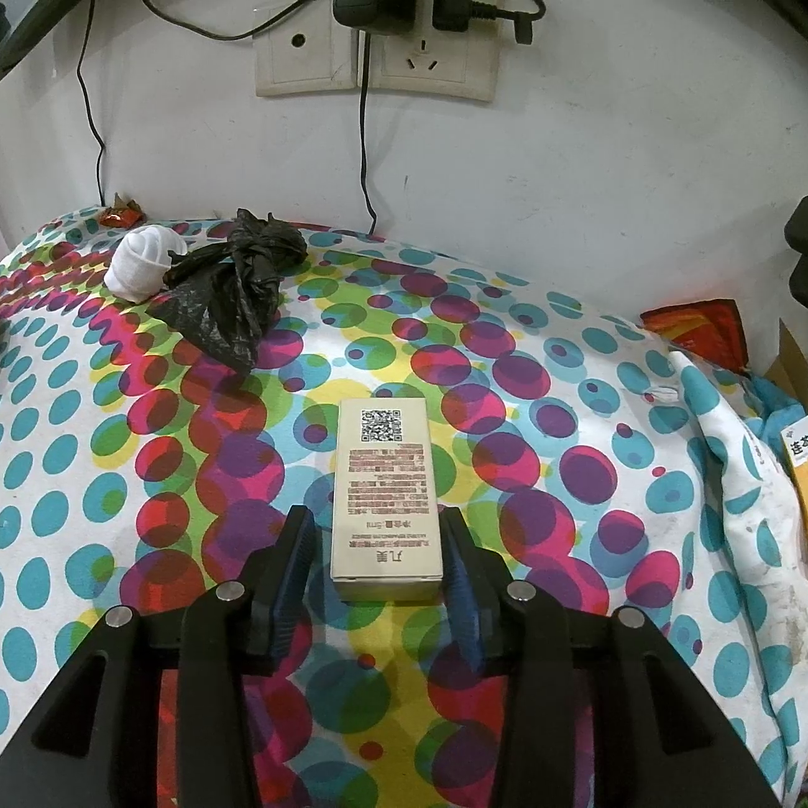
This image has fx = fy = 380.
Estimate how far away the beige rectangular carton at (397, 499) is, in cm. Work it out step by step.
Real span: about 2.8 cm
Opposite edges: (334, 499), (436, 499)
Span in the image = 436 - 334 = 102 px
Depth = focal length * real span / span in the image = 380 * 2.8 / 102 = 10.4 cm
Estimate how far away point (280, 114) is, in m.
0.21
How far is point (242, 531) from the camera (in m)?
0.12
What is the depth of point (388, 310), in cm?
20.4
